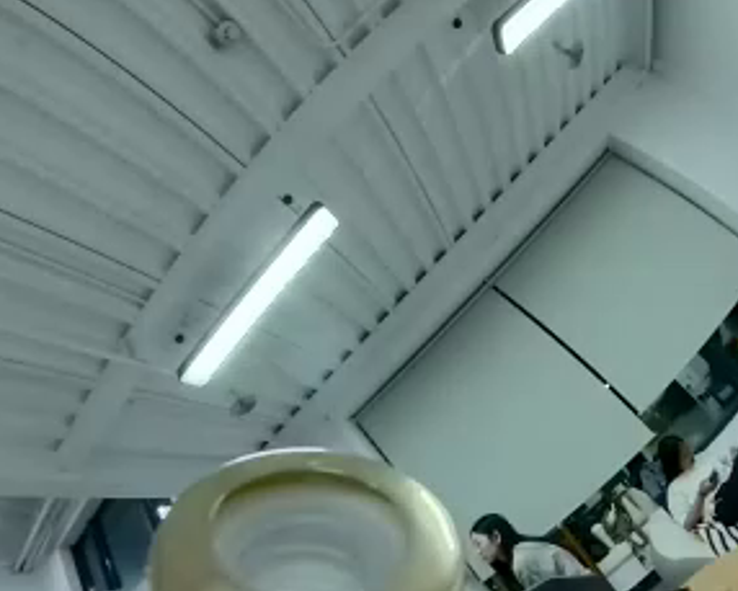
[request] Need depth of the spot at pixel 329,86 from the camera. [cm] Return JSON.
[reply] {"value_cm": 186.2}
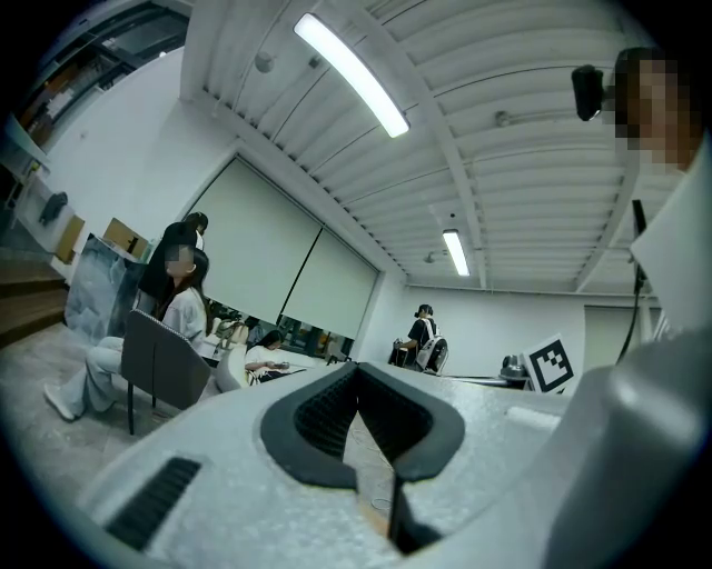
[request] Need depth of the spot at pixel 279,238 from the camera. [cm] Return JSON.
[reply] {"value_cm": 231.1}
